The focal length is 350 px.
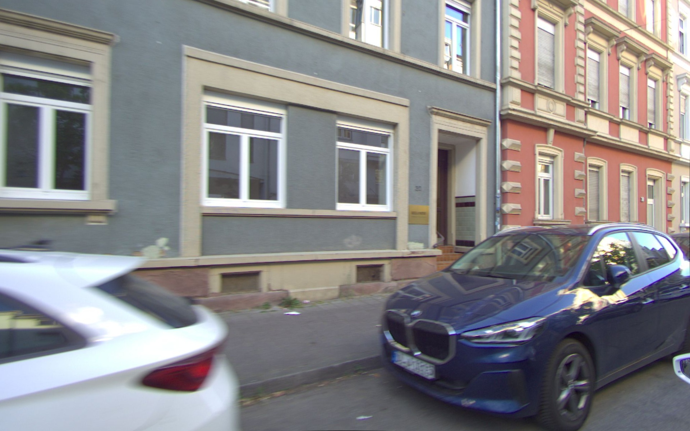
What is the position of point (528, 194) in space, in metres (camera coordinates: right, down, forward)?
(4.93, -0.62, 9.65)

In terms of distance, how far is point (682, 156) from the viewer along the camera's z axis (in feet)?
50.3

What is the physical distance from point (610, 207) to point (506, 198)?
6089 mm

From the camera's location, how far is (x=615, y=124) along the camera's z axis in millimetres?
12657

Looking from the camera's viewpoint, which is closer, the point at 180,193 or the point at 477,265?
the point at 477,265

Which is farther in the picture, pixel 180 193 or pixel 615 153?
pixel 615 153

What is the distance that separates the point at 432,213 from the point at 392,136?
1.90m

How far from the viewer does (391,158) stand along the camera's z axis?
7.65 m

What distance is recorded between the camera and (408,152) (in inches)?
301

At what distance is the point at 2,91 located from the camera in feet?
15.1

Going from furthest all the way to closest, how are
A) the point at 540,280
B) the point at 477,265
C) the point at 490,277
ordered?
the point at 477,265
the point at 490,277
the point at 540,280

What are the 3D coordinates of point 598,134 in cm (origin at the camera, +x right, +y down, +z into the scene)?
(823, -264, 1160)

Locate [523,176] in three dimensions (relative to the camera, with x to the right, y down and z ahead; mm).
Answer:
(4721, -1078, 9527)

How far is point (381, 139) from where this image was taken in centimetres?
795

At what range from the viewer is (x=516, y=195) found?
9.40 m

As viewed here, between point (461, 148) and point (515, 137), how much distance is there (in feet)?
4.84

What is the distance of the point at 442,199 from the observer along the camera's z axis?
9.58 meters

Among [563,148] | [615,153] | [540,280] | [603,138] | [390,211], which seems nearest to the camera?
[540,280]

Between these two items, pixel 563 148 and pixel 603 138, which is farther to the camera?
pixel 603 138

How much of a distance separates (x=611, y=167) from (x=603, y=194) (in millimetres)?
1296

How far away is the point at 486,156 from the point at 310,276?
5.56 metres

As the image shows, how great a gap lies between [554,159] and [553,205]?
1.30m

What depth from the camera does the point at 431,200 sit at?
8008 mm
